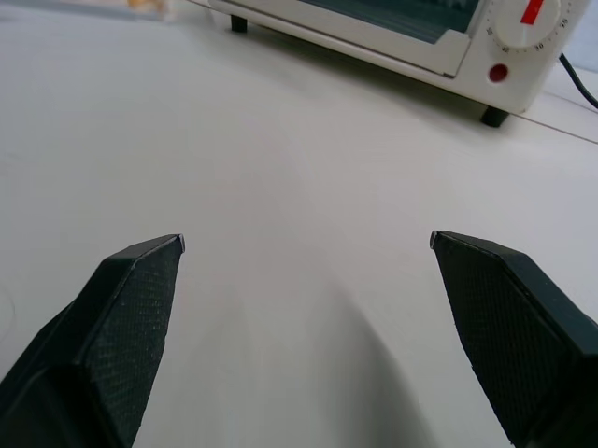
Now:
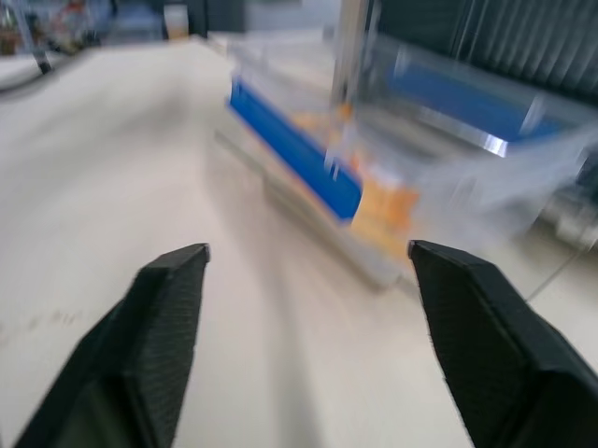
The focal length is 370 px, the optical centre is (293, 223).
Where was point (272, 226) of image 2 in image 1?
[158, 98]
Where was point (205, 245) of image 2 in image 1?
on the gripper
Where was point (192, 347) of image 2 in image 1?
on the gripper
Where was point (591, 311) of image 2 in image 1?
[437, 143]
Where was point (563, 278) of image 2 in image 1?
[416, 127]
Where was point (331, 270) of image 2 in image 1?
[224, 124]
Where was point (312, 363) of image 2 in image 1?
[219, 176]
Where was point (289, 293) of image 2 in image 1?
[185, 138]
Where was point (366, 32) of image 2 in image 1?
out of view
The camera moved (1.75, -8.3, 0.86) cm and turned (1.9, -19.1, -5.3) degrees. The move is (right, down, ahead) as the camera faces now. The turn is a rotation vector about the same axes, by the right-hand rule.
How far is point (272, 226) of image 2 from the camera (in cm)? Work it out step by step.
Match in image 1: (158, 98)
Lens distortion: small
With the camera's turn undone = (158, 98) rotated by (-1.9, 19.1, 5.3) degrees = (298, 113)
Parallax in y = 113 - 226 = -113 px
Pixels from centre = 113 - 223 = -110 px
Depth = (focal length × move down - pixels from centre × move ahead) / parallax = (370 × (-8.3) - (-110) × 0.86) / (-113) = (-3071 - (-94.6)) / (-113) = -2976.4 / (-113) = 26.3 cm
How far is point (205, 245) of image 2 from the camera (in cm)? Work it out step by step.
Match in image 1: it moves with the camera, so can't triangulate
Depth by eye ≈ 9.6 cm
